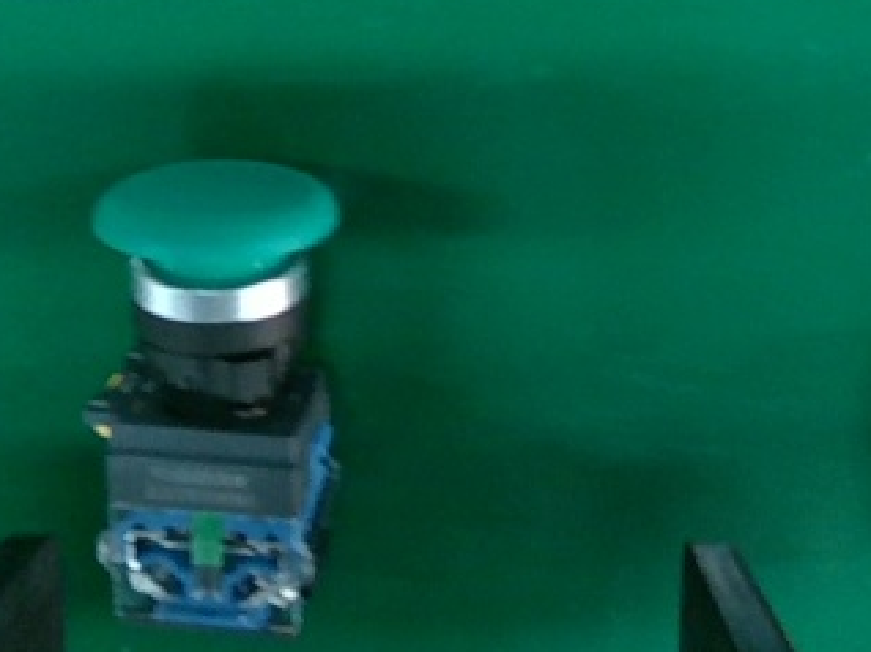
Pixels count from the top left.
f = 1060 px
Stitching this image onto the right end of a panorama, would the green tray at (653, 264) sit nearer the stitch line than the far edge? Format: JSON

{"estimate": "no"}

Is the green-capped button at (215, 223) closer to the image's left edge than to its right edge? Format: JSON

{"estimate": "yes"}

